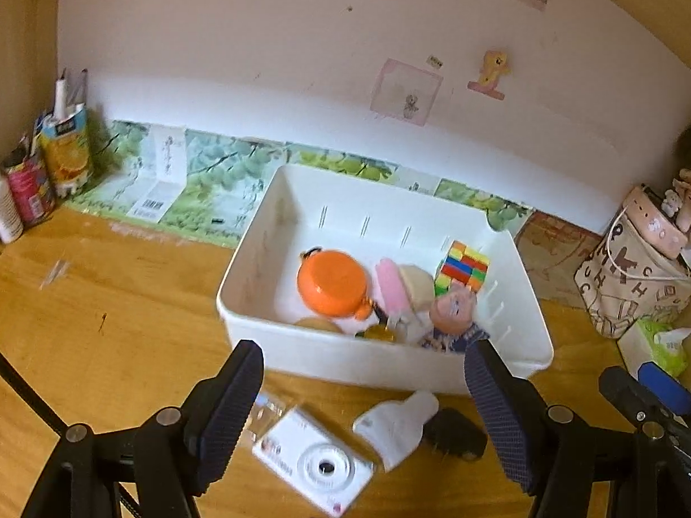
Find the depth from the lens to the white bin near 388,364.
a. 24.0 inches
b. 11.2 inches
b.
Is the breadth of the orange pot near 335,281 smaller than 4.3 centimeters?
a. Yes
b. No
b.
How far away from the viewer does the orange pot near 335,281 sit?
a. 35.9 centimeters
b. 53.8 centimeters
a.
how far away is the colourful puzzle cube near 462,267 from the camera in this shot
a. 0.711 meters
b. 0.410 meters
b.
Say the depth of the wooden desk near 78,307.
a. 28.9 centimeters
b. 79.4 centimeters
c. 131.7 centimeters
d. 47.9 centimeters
a.
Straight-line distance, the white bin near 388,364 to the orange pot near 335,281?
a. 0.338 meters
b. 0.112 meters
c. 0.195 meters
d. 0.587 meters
b.
